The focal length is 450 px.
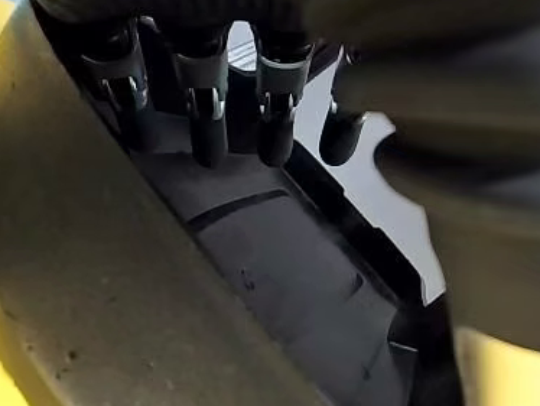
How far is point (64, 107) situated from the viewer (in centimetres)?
9.3

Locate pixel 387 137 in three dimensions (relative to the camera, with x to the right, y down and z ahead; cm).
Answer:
(1.8, -1.0, 7.4)

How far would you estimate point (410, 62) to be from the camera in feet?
0.20

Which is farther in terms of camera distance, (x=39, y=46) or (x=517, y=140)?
(x=39, y=46)

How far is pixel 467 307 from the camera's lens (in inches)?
2.76

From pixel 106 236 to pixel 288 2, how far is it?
0.179 feet

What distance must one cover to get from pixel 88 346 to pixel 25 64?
0.206 feet

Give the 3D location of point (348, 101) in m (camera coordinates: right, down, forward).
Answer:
(0.012, -0.015, 0.073)

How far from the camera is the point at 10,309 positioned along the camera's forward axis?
102 millimetres

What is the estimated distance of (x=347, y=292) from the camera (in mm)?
289

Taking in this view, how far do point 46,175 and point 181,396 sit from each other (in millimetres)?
55

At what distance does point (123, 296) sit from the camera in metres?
0.09

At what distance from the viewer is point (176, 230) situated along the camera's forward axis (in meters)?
0.08

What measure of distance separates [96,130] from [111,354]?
0.151 feet

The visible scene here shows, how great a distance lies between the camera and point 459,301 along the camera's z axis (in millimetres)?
71

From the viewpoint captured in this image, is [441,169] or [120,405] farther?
[120,405]

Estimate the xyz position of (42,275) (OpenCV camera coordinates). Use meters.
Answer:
(-0.052, 0.016, 0.098)

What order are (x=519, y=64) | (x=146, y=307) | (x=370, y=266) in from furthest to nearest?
1. (x=370, y=266)
2. (x=146, y=307)
3. (x=519, y=64)

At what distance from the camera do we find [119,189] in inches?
3.44

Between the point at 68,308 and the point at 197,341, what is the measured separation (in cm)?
3.2

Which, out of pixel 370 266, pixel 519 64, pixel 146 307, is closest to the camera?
pixel 519 64

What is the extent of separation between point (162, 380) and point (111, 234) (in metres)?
0.03
